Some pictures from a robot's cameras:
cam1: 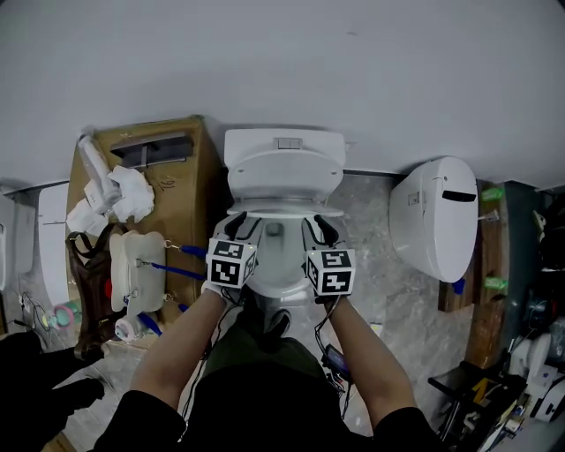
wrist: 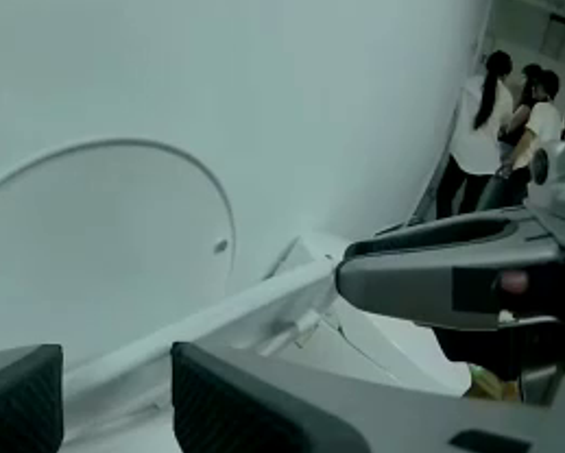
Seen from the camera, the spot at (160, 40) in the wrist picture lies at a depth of 41.9 centimetres.
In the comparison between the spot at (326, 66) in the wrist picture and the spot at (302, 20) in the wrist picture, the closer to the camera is the spot at (302, 20) in the wrist picture.
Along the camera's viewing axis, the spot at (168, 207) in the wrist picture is 29.8 centimetres out.
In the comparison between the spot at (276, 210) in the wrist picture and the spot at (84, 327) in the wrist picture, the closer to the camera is the spot at (84, 327) in the wrist picture.
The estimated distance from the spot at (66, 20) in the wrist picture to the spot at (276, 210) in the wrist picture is 74.2 centimetres.
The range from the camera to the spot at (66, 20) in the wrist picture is 29.3 centimetres.
